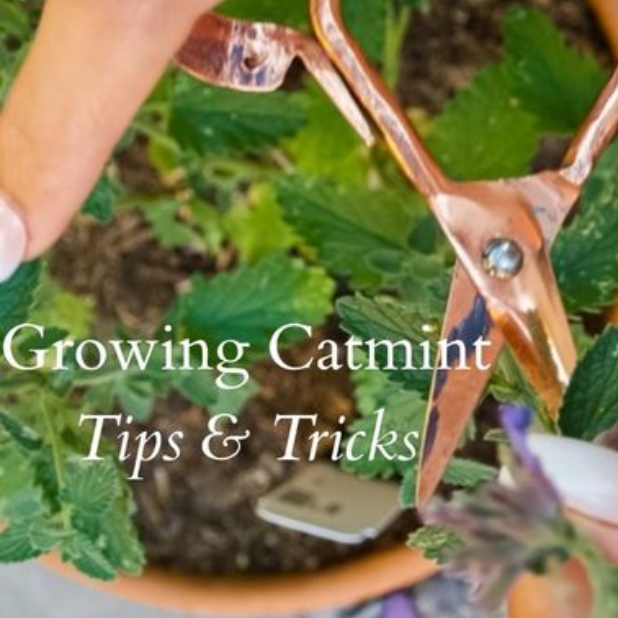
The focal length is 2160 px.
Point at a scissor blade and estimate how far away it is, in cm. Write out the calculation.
Pixel: (456, 380)
Endpoints: (422, 504), (463, 268)
Span in the image = sqrt((463 - 422)**2 + (504 - 268)**2) = 240 px
Physical span ~ 4.4 cm
Depth = focal length * physical span / span in the image = 2160 * 4.4 / 240 = 39.6 cm
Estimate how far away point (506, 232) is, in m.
0.405
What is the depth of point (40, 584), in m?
0.706
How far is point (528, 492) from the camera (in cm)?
33.0
